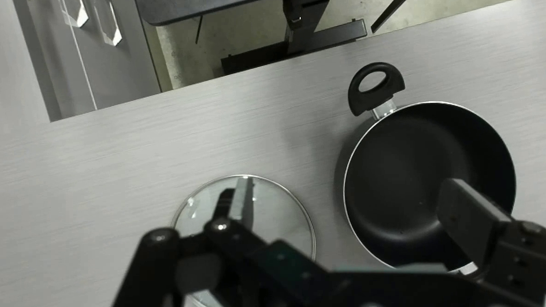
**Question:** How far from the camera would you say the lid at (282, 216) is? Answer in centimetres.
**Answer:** 57.7

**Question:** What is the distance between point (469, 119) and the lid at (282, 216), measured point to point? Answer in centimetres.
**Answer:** 32.0

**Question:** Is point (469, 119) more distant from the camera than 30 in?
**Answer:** no

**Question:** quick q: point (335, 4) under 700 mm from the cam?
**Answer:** no

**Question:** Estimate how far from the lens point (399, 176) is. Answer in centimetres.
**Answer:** 55.7

